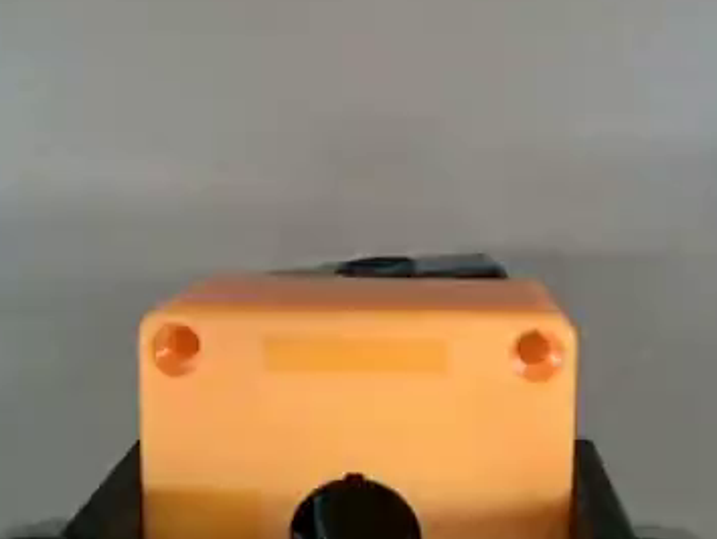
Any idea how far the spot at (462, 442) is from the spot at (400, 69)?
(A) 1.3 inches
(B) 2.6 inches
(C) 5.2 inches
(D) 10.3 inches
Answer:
(C) 5.2 inches
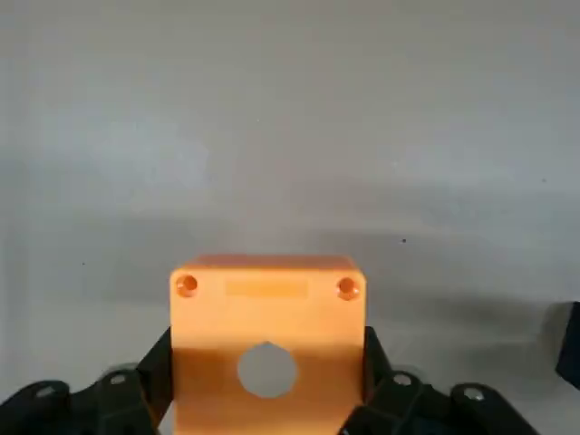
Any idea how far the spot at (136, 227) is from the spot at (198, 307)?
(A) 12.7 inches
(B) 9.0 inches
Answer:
(B) 9.0 inches
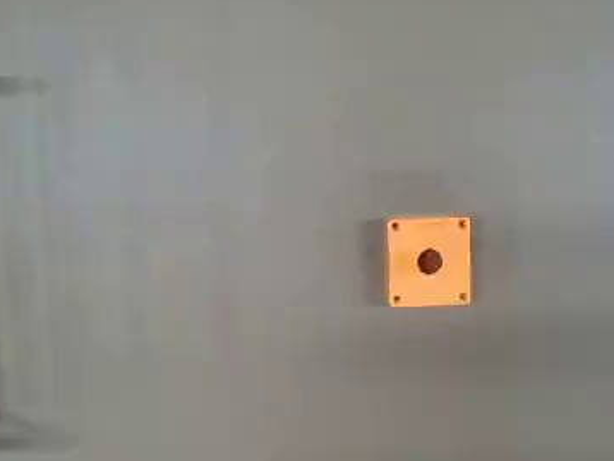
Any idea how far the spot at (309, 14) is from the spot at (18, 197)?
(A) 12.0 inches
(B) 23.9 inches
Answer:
(A) 12.0 inches
